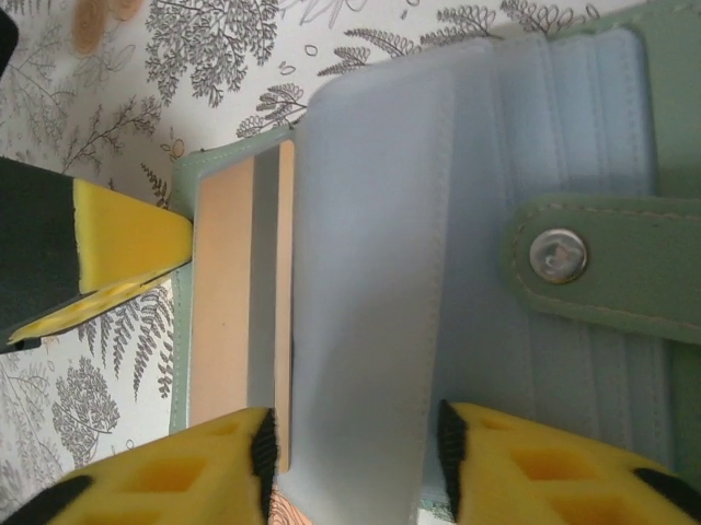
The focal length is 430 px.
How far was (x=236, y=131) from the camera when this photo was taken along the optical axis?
5.87 inches

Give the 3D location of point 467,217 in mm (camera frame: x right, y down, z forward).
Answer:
(23, -9, 86)

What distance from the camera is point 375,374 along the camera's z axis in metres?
0.098

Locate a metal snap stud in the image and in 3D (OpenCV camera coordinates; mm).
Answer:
(560, 257), at (34, -1, 69)

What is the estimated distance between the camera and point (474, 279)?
0.087m

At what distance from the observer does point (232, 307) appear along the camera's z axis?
128mm

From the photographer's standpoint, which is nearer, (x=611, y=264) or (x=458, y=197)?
(x=611, y=264)

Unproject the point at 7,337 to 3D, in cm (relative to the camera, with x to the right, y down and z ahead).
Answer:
(-10.4, 2.3, 12.7)

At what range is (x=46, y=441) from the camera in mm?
242

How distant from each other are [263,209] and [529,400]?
3.22 inches

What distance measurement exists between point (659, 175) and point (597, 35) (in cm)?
2.8

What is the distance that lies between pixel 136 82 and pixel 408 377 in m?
0.180

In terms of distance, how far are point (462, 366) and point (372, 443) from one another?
0.098 ft

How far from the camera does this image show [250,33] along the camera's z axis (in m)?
0.146

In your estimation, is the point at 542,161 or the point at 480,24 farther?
the point at 480,24

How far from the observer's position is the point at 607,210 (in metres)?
0.066

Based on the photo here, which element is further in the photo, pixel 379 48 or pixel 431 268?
pixel 379 48

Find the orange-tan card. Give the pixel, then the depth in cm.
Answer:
(222, 295), 13.1 cm

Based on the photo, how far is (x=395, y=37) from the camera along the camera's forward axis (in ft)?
0.368
